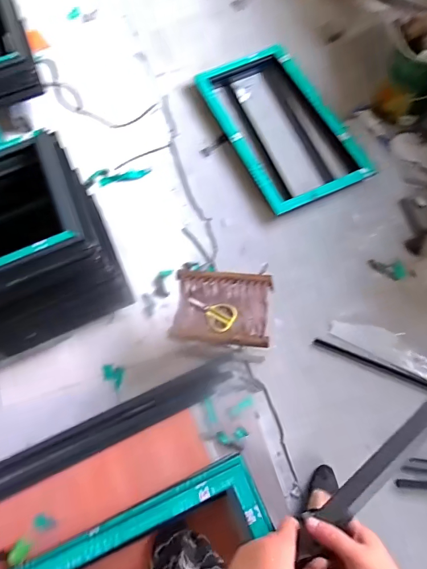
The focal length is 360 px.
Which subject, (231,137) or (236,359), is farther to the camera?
(231,137)

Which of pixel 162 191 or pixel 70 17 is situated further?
pixel 70 17

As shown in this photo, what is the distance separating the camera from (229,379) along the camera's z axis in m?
1.336

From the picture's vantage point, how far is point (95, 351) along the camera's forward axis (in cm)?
145.4

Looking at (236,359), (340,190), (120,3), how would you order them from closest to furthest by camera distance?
1. (236,359)
2. (340,190)
3. (120,3)

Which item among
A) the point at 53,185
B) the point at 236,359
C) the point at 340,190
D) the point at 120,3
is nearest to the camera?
the point at 53,185

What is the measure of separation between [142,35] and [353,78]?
119.4 cm

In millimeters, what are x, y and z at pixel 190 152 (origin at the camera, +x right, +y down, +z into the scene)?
(-109, -623, 1713)

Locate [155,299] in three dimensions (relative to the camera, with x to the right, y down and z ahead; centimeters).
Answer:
(-23.6, 5.9, 146.6)

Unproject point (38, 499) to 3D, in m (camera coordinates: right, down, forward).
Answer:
(-0.593, 0.728, 1.228)

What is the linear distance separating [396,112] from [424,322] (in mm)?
1019

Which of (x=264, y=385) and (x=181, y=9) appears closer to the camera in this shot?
(x=264, y=385)

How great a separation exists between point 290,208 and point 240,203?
0.218 m

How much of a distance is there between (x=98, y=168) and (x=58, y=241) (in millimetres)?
830

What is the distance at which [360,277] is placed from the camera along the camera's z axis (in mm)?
1509

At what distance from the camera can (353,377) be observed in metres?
1.385

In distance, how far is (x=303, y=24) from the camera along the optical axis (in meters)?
2.088

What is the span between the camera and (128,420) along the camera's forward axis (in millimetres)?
1344

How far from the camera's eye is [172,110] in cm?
183.3

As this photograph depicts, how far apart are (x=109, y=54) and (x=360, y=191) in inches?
60.56

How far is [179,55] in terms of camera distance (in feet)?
6.859

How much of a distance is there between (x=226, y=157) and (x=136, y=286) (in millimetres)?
720

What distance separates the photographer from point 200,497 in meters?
1.044
